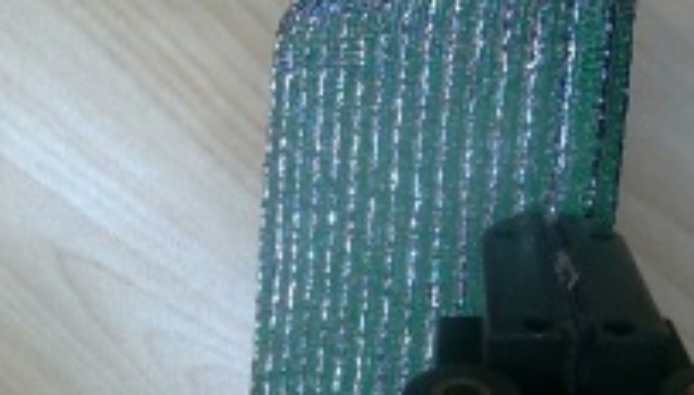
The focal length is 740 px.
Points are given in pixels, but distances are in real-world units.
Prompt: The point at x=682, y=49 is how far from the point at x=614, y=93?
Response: roughly 0.087 metres

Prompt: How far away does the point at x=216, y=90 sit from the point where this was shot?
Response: Around 0.202 metres.

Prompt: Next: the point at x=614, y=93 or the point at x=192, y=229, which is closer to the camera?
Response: That would be the point at x=614, y=93.

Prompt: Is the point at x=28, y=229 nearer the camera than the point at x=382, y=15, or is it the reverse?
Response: I'd say the point at x=382, y=15.

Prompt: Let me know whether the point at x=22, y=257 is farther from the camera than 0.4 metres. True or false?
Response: false

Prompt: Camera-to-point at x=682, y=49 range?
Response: It's about 0.186 metres away.

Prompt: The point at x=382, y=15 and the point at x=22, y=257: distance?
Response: My estimate is 0.115 metres.

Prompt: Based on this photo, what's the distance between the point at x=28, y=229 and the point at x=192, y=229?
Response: About 0.042 metres, straight-line.

